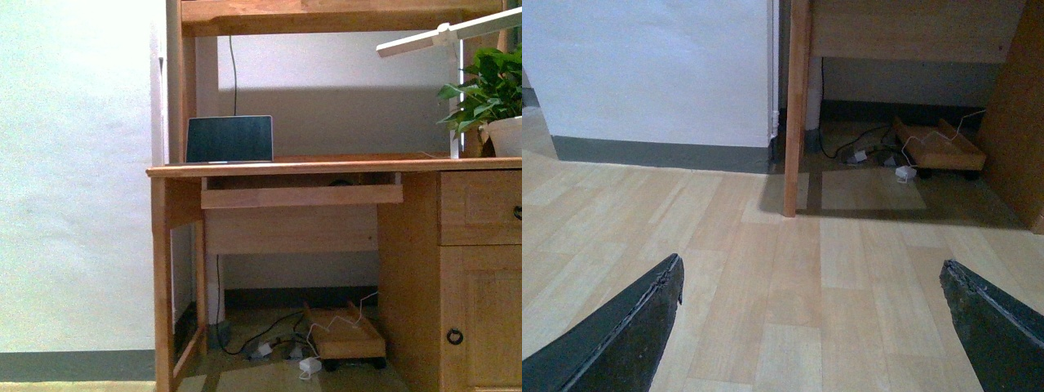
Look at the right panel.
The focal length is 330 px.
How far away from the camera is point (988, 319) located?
81 millimetres

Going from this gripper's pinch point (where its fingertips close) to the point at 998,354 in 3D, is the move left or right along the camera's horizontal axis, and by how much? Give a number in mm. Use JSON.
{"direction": "right", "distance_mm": 44}

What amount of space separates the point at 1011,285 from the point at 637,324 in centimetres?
98.1

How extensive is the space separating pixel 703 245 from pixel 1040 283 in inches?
34.98

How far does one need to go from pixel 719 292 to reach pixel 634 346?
739mm

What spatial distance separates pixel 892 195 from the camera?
1.174m

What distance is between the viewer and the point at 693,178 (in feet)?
3.914

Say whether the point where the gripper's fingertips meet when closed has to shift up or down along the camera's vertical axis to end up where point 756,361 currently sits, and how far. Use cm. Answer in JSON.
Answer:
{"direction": "down", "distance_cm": 29.1}

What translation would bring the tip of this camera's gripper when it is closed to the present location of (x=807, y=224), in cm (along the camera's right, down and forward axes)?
(6.9, 5.2, 91.3)

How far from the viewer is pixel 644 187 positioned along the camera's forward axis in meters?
1.128

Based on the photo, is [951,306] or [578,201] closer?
[951,306]

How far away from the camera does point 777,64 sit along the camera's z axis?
3.504ft

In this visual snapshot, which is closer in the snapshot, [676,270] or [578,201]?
[676,270]

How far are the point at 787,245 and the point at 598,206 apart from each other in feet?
2.065

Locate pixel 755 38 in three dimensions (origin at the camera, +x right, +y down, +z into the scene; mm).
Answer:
(-83, -483, 968)

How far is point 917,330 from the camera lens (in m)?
0.693

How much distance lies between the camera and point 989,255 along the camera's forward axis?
91.6 centimetres

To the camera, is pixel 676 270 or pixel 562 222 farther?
pixel 562 222

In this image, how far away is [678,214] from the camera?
1023mm

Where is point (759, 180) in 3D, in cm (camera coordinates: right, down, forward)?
(-8.8, -7.6, 121.3)

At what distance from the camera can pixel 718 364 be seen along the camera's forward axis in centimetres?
62.3

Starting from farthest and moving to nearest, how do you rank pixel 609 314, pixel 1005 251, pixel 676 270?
1. pixel 1005 251
2. pixel 676 270
3. pixel 609 314

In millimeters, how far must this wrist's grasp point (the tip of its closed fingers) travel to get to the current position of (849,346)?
634

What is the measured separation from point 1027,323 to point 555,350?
10.1 centimetres

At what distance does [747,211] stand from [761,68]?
448 millimetres

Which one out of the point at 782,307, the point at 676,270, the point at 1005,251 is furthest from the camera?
the point at 1005,251

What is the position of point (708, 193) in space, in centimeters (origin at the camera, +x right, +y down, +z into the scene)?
(-25.4, -2.6, 112.4)
